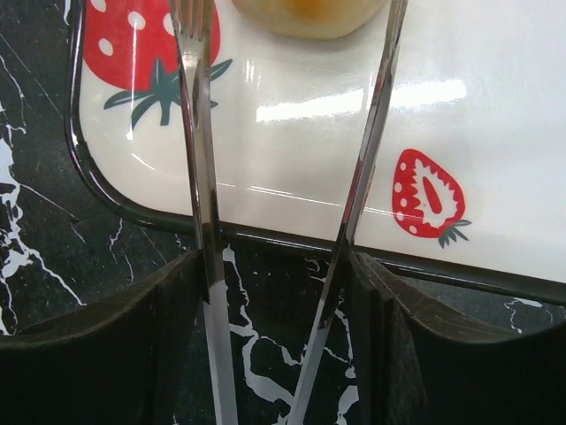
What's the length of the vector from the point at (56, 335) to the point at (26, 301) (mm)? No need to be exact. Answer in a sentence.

Measured in 3D, the distance from the point at (56, 335) to the point at (26, 301) is 161 millimetres.

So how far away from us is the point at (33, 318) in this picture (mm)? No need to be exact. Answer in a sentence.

Measured from the camera, the point at (33, 318) is 201 millimetres away.

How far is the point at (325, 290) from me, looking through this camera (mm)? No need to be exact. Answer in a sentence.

The distance from the camera to the point at (325, 290) is 175 millimetres.

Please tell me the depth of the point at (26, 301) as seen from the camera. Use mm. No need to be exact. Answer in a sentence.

The picture puts the point at (26, 301) at a depth of 200 millimetres.

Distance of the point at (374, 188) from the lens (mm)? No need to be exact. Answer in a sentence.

The point at (374, 188) lies at roughly 165 millimetres from the camera.

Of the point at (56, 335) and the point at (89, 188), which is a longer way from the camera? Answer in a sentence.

From the camera's viewpoint, the farther of the point at (56, 335) and the point at (89, 188) is the point at (89, 188).

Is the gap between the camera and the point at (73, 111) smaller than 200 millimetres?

Yes

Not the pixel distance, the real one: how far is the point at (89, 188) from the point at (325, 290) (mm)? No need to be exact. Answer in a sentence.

The distance separating the point at (89, 188) and the point at (325, 290) is roughly 114 millimetres.

